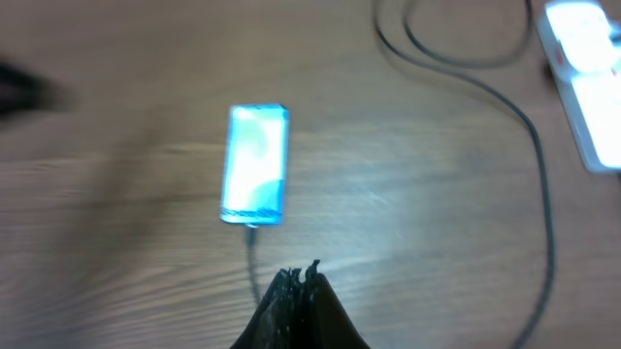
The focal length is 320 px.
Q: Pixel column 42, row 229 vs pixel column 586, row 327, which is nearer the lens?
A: pixel column 586, row 327
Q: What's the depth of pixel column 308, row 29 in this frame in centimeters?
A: 45.7
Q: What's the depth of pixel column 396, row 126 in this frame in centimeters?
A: 39.8
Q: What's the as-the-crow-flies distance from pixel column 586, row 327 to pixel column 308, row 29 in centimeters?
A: 48.1
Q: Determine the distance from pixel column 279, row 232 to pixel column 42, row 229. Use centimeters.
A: 34.0
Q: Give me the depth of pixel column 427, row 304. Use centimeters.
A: 34.0
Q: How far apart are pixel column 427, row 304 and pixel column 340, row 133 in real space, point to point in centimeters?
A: 22.4
